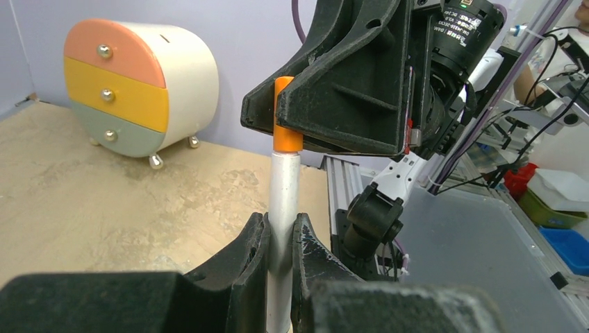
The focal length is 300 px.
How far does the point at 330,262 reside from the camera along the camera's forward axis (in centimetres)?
8.5

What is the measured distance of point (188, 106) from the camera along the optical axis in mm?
565

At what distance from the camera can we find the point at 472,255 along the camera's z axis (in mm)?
654

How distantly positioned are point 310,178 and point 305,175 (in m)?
0.014

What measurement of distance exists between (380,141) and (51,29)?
82.1 centimetres

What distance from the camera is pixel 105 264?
1.423ft

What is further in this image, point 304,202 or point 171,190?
point 304,202

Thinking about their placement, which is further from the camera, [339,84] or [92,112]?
[92,112]

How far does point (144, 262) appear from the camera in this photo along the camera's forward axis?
452mm

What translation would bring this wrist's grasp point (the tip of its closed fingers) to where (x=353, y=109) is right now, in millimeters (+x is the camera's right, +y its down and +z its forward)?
(34, -53, -4)

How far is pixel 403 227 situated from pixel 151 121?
559 millimetres

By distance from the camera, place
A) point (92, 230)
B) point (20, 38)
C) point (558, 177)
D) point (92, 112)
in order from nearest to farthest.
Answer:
point (92, 230), point (92, 112), point (20, 38), point (558, 177)

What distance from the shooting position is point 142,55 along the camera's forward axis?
18.91 inches

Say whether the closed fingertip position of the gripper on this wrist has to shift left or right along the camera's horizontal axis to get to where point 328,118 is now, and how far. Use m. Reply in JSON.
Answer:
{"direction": "right", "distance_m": 0.020}

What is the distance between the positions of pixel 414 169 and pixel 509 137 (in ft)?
3.169

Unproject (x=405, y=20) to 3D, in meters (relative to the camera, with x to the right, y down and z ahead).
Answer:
(0.057, -0.080, 0.159)

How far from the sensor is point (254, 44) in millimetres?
648

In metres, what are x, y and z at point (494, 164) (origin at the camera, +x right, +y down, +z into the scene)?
(0.821, -0.020, 1.245)

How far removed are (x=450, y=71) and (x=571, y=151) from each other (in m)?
3.015

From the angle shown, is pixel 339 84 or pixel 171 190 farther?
pixel 171 190

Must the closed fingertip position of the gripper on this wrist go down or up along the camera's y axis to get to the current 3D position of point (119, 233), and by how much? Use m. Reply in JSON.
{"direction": "down", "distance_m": 0.079}

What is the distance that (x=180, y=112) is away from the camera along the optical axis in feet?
1.799

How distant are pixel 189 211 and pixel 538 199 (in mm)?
2560

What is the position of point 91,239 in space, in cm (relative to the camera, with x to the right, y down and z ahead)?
(-32.2, 10.9, 45.9)

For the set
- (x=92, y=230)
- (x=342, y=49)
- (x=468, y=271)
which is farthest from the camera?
(x=468, y=271)

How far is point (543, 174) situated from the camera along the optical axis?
2219 millimetres

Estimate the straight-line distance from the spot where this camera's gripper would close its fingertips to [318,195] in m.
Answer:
0.542
